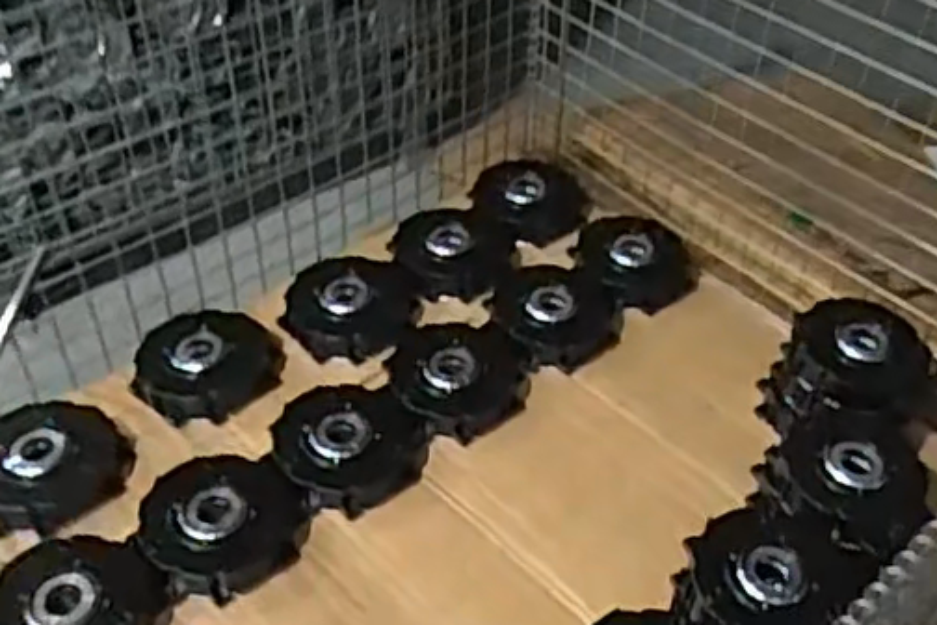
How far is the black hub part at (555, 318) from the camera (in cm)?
159.9
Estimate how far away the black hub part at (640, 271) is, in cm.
170.0
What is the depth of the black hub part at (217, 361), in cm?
149.9
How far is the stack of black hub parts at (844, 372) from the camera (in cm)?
147.4
